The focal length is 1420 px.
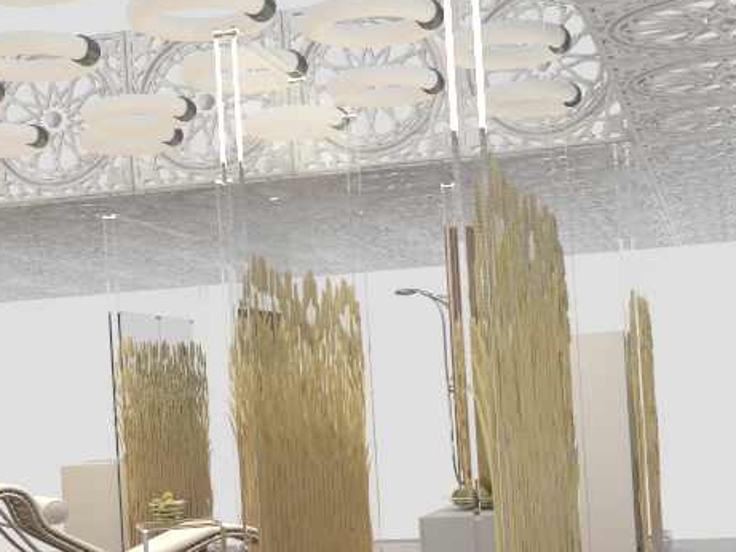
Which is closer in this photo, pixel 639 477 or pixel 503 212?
pixel 503 212

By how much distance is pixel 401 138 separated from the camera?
10.2 metres

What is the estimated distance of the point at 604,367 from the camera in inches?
338

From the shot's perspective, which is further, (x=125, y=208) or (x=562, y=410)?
(x=125, y=208)

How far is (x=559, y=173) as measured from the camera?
16.4ft

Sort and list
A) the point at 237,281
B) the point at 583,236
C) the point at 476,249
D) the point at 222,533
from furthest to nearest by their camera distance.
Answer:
the point at 583,236
the point at 222,533
the point at 237,281
the point at 476,249

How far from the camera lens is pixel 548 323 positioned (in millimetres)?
4411

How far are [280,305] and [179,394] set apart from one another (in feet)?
18.3

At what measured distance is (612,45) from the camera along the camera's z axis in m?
7.06

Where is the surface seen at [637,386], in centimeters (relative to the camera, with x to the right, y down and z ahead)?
(164, 67, 853)

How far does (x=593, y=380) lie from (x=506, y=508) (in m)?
5.29

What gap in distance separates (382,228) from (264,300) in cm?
794

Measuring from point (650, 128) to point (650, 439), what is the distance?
202cm

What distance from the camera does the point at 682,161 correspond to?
10.7 metres

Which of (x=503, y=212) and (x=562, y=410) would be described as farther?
(x=562, y=410)

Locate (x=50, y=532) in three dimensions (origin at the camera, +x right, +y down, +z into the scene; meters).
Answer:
(-1.64, 1.32, 7.24)

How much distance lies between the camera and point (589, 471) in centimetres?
857

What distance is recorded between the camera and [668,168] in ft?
35.8

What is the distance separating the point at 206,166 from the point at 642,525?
4.16m

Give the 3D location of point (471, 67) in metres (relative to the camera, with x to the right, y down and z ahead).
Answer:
(0.28, -0.55, 3.80)

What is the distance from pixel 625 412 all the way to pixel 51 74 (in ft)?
12.7

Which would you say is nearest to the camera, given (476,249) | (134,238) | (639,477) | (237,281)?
(476,249)

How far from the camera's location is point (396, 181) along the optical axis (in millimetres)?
10786
